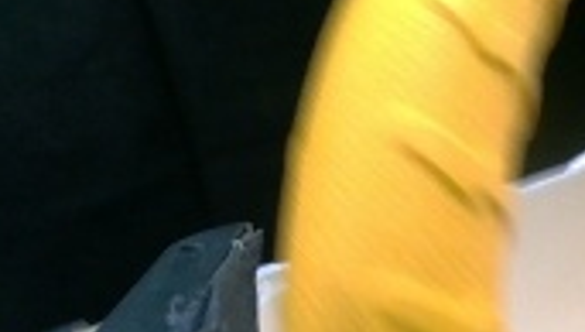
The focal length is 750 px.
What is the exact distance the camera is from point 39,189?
124.4 centimetres

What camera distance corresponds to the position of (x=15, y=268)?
49.99 inches

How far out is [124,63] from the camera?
1.23m

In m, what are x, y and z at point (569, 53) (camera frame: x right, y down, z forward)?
(0.541, -0.222, 1.410)

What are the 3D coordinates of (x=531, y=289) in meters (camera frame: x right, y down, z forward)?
(0.105, 0.054, 0.312)

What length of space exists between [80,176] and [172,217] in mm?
169

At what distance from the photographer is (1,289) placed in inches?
50.15

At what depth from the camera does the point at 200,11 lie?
1239 millimetres

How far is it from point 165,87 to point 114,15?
13.4 cm

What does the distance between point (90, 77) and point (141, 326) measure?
1183mm

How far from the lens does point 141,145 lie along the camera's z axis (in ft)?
4.20

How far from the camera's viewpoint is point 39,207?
1.25 metres

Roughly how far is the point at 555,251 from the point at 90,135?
3.386ft

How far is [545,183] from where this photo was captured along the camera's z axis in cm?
29.1

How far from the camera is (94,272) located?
4.328 feet

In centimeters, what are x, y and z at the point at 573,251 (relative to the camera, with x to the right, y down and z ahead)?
(12.3, 3.7, 30.9)
